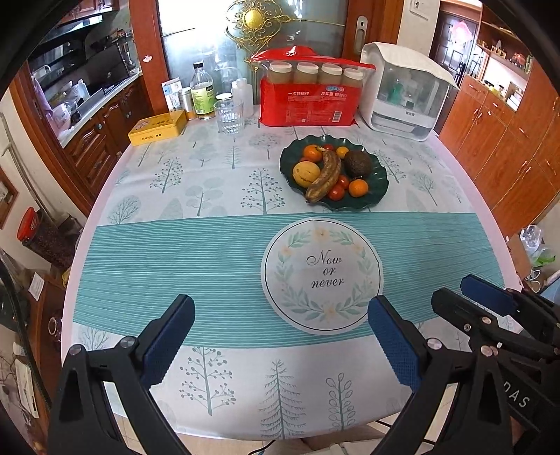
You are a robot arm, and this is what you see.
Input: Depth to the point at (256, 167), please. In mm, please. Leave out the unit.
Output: 462
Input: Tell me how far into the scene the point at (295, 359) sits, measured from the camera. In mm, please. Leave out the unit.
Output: 264
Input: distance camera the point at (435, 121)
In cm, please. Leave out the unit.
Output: 48.6
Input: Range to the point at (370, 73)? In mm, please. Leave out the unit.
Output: 435
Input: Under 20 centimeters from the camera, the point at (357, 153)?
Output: No
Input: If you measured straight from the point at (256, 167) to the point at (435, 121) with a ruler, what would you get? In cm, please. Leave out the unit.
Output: 60.3
